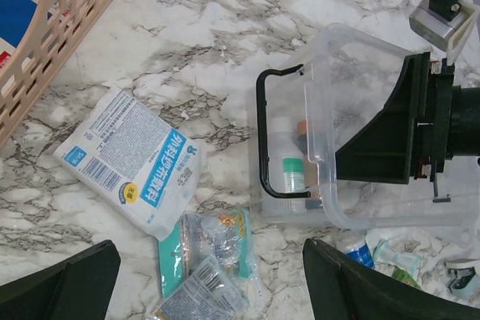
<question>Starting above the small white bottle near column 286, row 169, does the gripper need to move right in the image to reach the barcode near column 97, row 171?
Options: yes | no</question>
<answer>no</answer>
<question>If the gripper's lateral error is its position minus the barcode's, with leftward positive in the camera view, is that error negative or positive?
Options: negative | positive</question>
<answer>negative</answer>
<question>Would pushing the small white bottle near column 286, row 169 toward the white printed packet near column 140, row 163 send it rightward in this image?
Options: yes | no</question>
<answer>no</answer>
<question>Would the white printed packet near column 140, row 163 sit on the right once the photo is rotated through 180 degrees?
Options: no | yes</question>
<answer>yes</answer>
